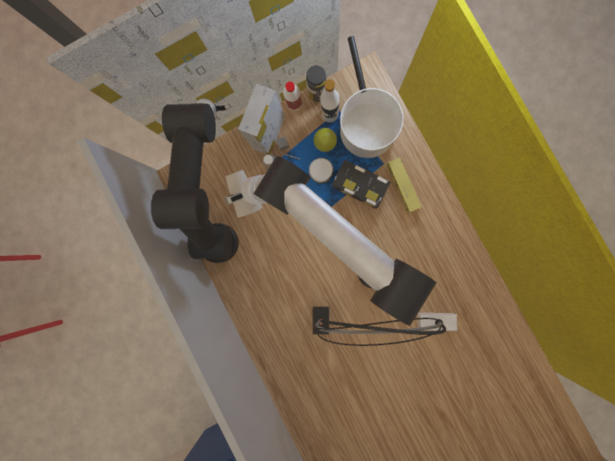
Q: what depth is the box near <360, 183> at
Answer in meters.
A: Estimated at 1.19 m.
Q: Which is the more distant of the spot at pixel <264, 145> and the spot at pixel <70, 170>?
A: The spot at pixel <70, 170> sits farther back.
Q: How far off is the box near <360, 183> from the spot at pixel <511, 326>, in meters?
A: 0.70 m
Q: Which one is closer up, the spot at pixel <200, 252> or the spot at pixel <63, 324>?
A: It looks like the spot at pixel <200, 252> is nearer.
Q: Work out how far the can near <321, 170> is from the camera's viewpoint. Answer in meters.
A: The camera is 1.23 m from the can near <321, 170>.
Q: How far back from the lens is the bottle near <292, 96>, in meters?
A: About 1.17 m from the camera.
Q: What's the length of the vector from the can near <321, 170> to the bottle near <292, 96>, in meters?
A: Roughly 0.26 m in a straight line.
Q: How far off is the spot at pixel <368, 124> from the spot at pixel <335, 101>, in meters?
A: Roughly 0.19 m in a straight line.
